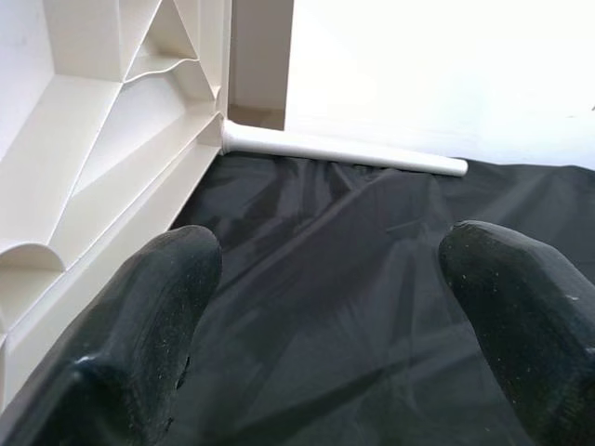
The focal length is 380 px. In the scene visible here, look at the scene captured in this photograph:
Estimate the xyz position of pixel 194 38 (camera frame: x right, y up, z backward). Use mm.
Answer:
(-91, 157, -318)

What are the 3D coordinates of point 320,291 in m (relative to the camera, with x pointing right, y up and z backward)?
(0.015, -0.056, -0.307)

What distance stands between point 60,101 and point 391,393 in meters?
0.242

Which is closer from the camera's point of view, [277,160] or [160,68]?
[160,68]

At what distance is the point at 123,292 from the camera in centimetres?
6.4

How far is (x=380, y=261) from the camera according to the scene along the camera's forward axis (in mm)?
355

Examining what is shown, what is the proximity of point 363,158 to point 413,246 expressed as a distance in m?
0.234

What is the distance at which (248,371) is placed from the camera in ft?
0.763

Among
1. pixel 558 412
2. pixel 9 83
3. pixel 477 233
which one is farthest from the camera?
pixel 9 83

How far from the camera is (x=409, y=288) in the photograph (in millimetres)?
322

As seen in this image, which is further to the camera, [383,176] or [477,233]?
[383,176]

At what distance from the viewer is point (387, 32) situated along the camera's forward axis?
61.0 cm

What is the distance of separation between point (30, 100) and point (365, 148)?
0.475 m

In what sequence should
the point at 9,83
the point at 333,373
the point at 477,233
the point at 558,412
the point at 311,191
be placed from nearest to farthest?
the point at 558,412, the point at 477,233, the point at 9,83, the point at 333,373, the point at 311,191

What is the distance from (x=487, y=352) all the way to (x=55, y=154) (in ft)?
0.594

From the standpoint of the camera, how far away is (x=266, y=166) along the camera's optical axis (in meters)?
0.542

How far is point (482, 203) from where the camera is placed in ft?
1.645

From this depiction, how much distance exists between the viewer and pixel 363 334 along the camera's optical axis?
0.886 ft

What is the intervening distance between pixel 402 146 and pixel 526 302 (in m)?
0.633

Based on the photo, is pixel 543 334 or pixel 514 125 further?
pixel 514 125

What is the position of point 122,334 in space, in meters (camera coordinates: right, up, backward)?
(-0.028, -0.017, -0.058)

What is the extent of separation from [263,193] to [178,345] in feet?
1.294

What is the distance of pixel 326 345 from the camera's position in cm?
25.9
